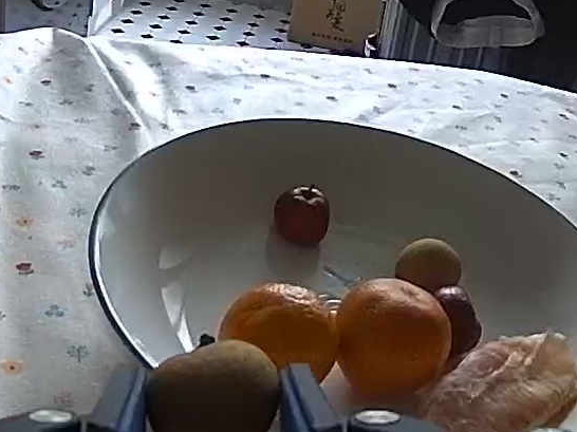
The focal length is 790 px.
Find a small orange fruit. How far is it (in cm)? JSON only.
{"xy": [287, 322], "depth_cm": 24.6}
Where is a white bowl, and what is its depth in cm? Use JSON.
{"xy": [182, 231], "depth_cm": 31.5}
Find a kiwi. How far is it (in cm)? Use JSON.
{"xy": [211, 404], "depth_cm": 13.5}
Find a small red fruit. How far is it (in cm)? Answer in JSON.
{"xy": [299, 212], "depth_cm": 33.4}
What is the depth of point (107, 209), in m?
0.285
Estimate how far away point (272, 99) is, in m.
0.475
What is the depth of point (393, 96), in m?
0.506
